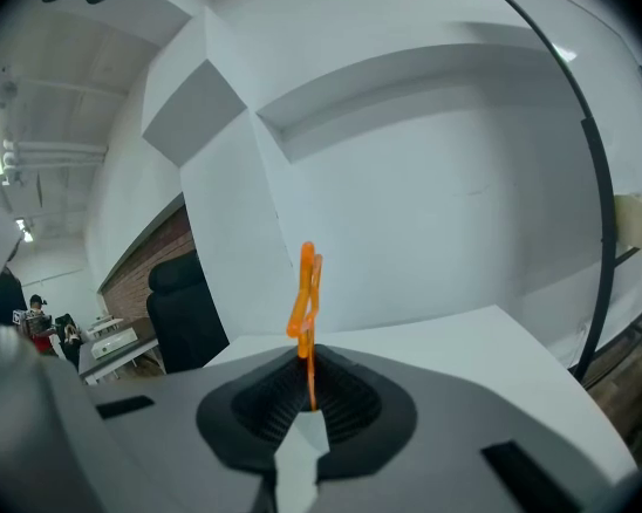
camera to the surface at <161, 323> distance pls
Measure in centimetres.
It's 66.3 cm away.
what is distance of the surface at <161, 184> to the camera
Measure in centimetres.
The camera is 69.0 cm from the surface at <161, 184>.
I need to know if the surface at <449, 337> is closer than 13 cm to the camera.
No
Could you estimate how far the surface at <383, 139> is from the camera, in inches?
Its depth is about 19.9 in.
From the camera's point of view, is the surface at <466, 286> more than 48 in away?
No
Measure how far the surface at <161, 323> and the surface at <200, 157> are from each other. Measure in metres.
Around 0.806 m.
